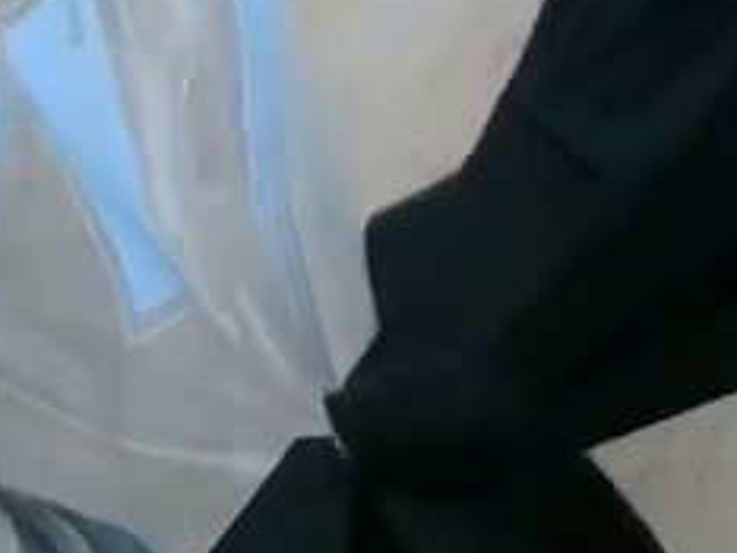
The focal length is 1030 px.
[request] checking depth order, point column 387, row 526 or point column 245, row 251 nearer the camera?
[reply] Pretty sure it's point column 387, row 526.
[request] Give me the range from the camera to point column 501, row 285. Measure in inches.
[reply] The camera is 4.1 in from point column 501, row 285.
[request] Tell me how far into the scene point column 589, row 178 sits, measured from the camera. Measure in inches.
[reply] Approximately 3.9 in.
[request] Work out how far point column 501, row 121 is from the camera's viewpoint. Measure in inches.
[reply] Approximately 4.6 in.
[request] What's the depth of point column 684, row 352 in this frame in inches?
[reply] Roughly 4.1 in from the viewpoint.
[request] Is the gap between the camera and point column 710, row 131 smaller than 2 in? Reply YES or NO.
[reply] NO
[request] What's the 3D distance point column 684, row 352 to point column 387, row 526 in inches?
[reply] It comes to 1.5 in.
